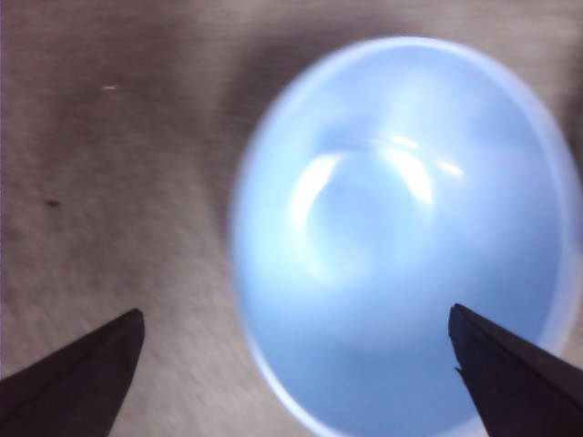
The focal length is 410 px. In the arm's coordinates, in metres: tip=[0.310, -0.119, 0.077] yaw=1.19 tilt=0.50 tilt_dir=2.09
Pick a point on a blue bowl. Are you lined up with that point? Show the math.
Blue bowl: pixel (401, 237)
Going straight down, the gripper lands at: (265, 296)
Offset right in the image ≈ 0.068 m
Offset up in the image ≈ 0.023 m
Image right, in the arm's axes = (cos(yaw), sin(yaw)) = (cos(1.19), sin(1.19)) = (0.372, 0.928)
Image up, in the arm's axes = (-sin(yaw), cos(yaw)) = (-0.928, 0.372)
Move = offset right · image right + offset up · image up = 0.068 · (0.372, 0.928) + 0.023 · (-0.928, 0.372) = (0.004, 0.072) m
New position = tip + move = (0.310, -0.119) + (0.004, 0.072) = (0.314, -0.047) m
Distance to move = √(0.004² + 0.072²) = 0.072 m
Lined up (within 0.02 m)? 0.072 ≥ 0.02, so no
